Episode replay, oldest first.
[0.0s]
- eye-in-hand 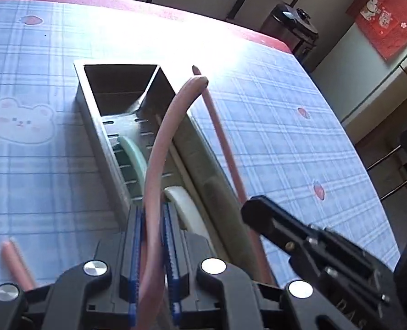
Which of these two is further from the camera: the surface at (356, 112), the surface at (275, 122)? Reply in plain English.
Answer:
The surface at (356, 112) is the farther one.
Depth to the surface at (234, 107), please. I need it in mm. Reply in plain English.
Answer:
Close to 375 millimeters.
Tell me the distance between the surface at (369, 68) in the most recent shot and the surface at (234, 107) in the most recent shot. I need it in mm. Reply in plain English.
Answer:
Approximately 1554 millimeters.
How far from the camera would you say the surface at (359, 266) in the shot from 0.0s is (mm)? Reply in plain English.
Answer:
Estimated at 167 millimeters.
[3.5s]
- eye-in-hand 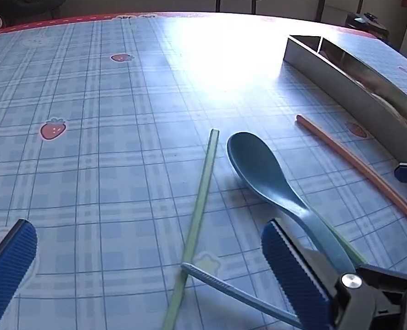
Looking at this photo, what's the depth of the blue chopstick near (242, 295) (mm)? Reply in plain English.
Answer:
The camera is 150 millimeters from the blue chopstick near (242, 295).
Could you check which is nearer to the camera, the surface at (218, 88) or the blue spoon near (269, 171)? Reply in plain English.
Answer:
That would be the blue spoon near (269, 171).
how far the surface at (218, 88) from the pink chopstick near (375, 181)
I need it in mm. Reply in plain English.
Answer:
Roughly 197 millimeters in a straight line.
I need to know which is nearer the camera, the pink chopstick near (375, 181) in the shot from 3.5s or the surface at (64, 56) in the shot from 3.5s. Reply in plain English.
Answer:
The pink chopstick near (375, 181) in the shot from 3.5s is the nearer one.
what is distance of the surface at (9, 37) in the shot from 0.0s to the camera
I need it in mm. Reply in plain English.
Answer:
I'd say 246 millimeters.
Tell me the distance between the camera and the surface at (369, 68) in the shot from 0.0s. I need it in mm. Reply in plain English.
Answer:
1452 millimeters, roughly.
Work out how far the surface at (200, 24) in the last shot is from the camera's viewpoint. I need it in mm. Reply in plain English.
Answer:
That's 478 millimeters.
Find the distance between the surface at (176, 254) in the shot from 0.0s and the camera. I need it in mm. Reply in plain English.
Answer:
Close to 89 millimeters.
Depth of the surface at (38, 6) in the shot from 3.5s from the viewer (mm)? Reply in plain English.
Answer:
Its depth is about 724 millimeters.
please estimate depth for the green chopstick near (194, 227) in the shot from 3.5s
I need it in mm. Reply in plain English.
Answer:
Roughly 183 millimeters from the viewpoint.
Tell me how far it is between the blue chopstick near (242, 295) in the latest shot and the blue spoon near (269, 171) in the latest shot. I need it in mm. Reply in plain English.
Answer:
~96 millimeters
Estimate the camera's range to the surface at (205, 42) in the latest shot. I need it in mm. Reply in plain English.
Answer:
Around 411 millimeters.
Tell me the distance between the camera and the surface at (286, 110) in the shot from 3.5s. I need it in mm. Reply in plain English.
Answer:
About 300 millimeters.
